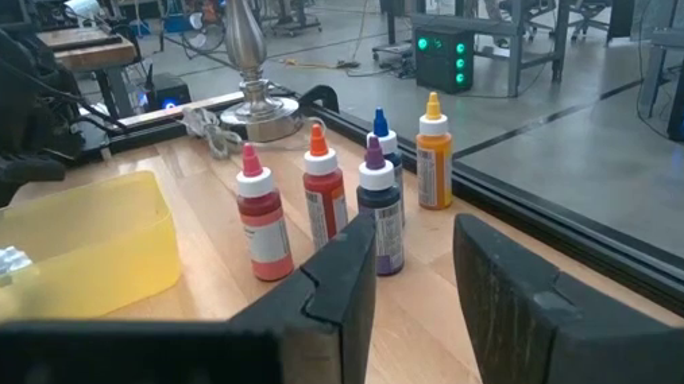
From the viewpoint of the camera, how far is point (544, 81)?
403.5cm

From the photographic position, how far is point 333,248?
0.09m

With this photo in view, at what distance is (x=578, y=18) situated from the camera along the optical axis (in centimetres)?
476.6

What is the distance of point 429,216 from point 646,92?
3.68 m

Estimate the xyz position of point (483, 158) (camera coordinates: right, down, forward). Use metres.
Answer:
(0.934, -0.222, 2.801)

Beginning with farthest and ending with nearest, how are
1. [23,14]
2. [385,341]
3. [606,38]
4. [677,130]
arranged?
[606,38], [677,130], [23,14], [385,341]

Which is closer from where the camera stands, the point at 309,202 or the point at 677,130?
the point at 309,202

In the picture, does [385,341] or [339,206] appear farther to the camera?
[339,206]

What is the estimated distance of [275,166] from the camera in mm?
589

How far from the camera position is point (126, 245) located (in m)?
0.35

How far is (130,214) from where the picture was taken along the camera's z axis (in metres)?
0.45

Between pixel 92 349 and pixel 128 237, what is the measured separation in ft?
1.13

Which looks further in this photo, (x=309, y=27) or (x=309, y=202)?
(x=309, y=27)

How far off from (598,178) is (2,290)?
271.7cm

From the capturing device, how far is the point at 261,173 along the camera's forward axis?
0.34 meters

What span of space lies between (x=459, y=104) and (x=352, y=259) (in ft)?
12.57

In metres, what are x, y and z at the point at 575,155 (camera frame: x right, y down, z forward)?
(1.502, -0.233, 2.695)

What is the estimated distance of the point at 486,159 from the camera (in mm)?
2777

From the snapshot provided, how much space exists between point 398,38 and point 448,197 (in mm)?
4941

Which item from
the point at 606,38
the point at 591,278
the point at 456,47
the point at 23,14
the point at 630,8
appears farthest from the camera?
the point at 606,38

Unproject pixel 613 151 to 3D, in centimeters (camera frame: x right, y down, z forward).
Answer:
(176.3, -26.1, 270.2)

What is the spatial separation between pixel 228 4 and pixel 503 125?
2941 millimetres

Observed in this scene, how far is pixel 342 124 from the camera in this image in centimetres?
66.5
